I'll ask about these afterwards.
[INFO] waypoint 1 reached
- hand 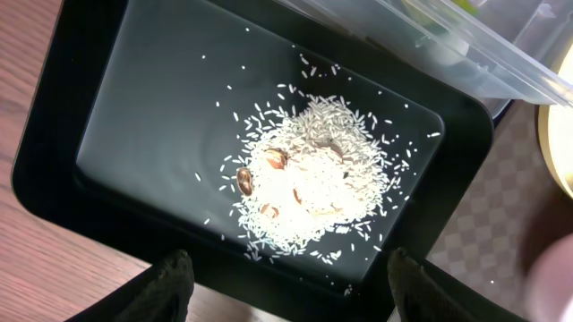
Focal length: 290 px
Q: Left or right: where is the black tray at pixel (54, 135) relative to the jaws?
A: Left.
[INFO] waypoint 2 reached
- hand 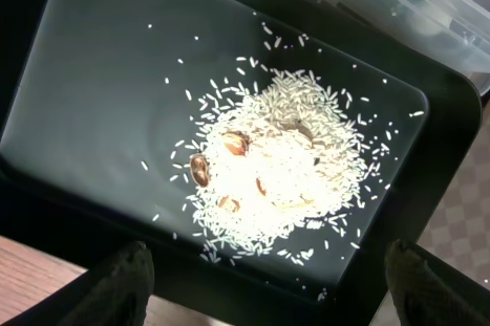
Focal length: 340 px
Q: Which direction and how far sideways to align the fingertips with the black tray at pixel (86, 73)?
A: Left by 113 millimeters.
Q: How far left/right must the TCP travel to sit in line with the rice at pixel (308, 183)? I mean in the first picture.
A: Right by 15 millimeters.
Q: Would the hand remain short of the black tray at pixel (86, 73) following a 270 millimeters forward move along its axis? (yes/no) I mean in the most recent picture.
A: No.
